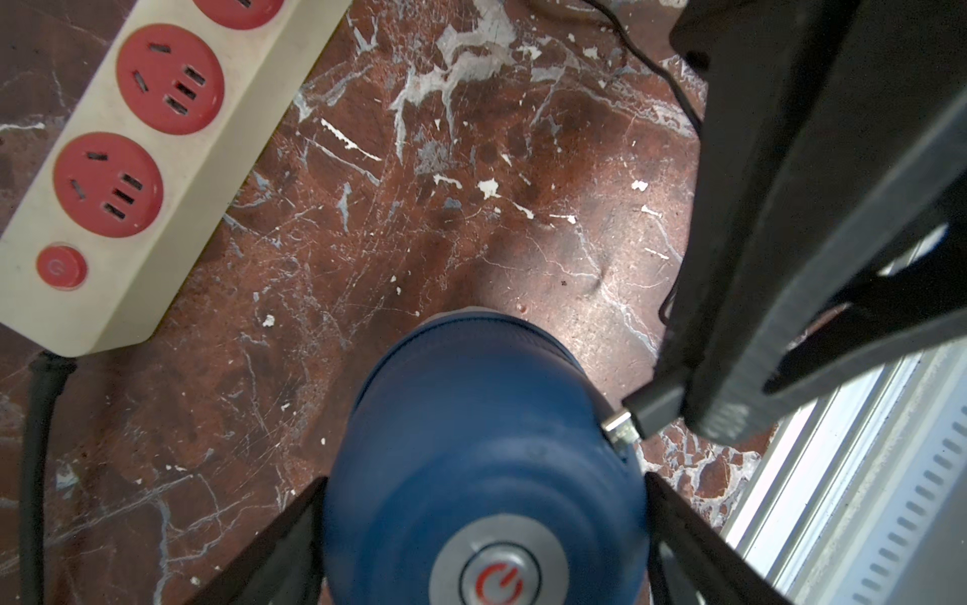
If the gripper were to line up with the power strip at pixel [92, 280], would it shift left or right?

left

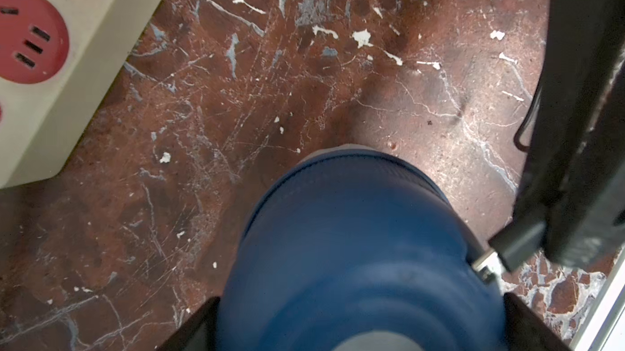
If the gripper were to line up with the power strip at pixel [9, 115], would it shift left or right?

left

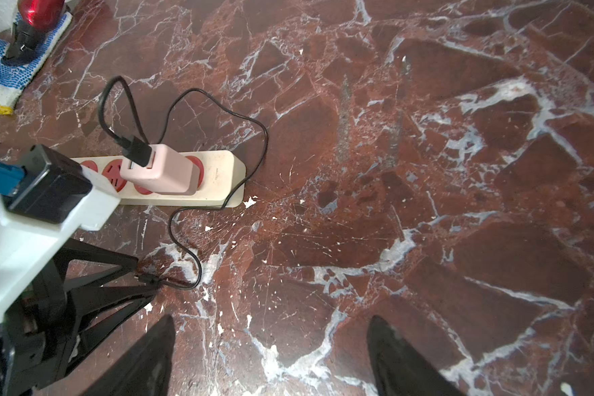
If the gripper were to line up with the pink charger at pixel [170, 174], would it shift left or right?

left

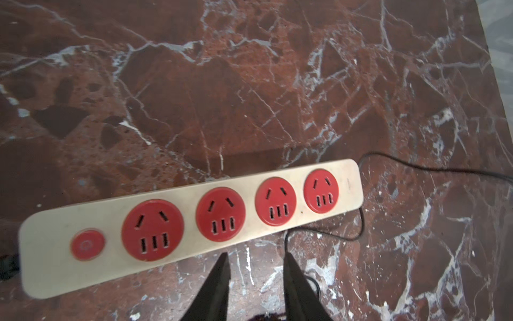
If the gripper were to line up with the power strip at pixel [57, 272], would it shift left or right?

left

